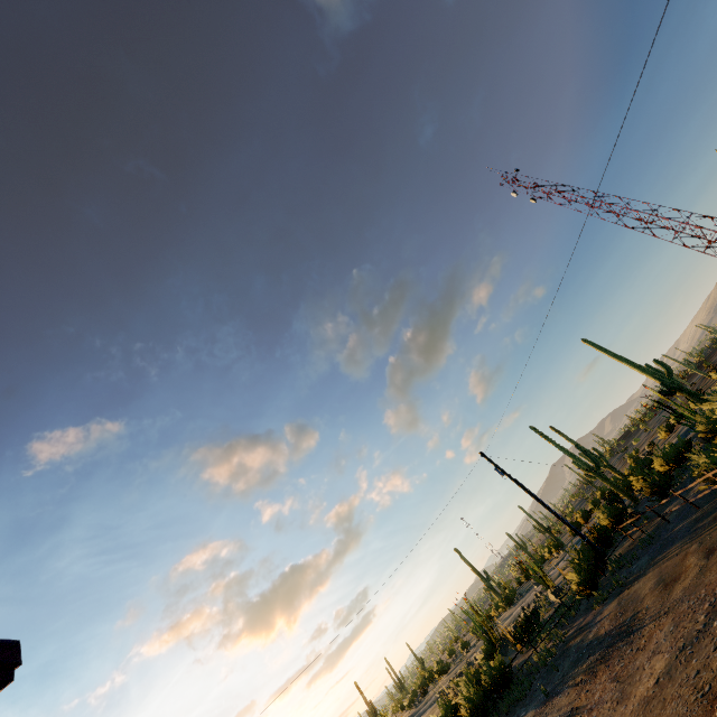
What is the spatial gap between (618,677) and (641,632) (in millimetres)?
1804

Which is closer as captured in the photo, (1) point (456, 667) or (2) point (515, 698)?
(2) point (515, 698)

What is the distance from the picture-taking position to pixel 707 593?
8742 mm

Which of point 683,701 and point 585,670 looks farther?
point 585,670

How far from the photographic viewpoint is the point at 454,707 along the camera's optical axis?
2097cm

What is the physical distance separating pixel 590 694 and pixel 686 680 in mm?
4837

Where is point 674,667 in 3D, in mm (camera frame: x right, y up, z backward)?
(6507, -6346, -7371)

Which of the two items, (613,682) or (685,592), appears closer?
(613,682)

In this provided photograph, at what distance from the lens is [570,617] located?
18.7 metres

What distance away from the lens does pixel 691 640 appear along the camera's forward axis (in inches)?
303

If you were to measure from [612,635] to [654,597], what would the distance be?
1.97 meters

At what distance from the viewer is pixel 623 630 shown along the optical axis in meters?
11.7

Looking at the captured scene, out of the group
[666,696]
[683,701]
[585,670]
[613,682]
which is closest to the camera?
[683,701]

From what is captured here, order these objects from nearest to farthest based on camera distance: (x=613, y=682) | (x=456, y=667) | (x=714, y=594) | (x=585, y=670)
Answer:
(x=714, y=594)
(x=613, y=682)
(x=585, y=670)
(x=456, y=667)

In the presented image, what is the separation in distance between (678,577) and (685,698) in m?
6.70

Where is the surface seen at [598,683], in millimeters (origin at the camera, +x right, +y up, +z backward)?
(6808, -9220, -10156)

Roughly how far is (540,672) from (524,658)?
5.85m

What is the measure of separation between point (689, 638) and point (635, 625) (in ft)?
13.7

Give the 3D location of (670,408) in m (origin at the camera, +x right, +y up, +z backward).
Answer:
(20.45, -3.27, -23.50)

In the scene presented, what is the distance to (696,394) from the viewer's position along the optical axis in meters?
22.7

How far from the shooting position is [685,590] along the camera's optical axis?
1005 cm

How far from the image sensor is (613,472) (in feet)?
120

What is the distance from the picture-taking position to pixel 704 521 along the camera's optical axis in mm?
13195
